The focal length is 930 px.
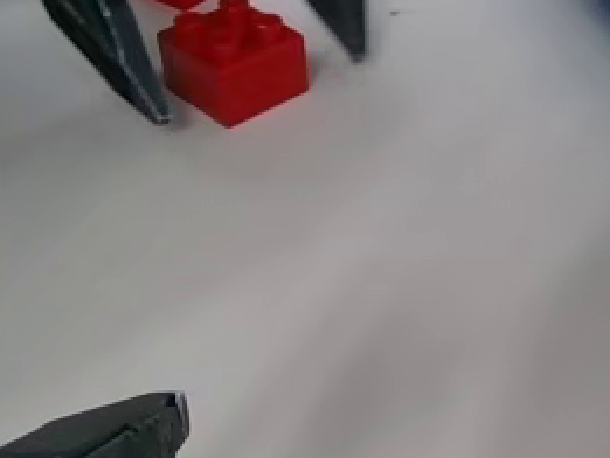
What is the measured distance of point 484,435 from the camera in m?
0.186

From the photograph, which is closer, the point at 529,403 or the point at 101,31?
the point at 529,403

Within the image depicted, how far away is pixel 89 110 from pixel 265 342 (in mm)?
110

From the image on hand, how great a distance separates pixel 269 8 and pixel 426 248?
0.137 meters

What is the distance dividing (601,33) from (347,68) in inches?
3.51

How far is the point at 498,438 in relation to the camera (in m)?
0.185

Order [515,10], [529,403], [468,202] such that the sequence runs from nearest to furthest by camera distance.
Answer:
1. [529,403]
2. [468,202]
3. [515,10]

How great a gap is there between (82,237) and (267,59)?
7.6cm

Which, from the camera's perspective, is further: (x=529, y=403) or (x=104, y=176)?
(x=104, y=176)

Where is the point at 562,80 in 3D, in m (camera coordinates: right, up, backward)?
(0.082, 0.048, -0.293)

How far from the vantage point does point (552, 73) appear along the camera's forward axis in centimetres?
29.7

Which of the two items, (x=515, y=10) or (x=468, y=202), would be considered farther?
(x=515, y=10)

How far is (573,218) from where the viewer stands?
239 mm

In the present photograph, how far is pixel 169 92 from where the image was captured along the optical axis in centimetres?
29.7

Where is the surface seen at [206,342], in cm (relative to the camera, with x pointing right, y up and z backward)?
(-2.2, -2.6, -21.5)

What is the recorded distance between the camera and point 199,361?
0.210 metres

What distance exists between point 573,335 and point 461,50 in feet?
0.440

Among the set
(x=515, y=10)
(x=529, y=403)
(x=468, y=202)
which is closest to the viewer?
(x=529, y=403)

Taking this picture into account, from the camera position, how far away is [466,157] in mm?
264

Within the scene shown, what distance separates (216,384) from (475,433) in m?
0.058

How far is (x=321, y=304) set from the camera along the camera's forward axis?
22.1cm

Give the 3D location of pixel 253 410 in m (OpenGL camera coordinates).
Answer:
(-0.011, -0.038, -0.197)

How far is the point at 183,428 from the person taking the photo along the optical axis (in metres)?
0.108
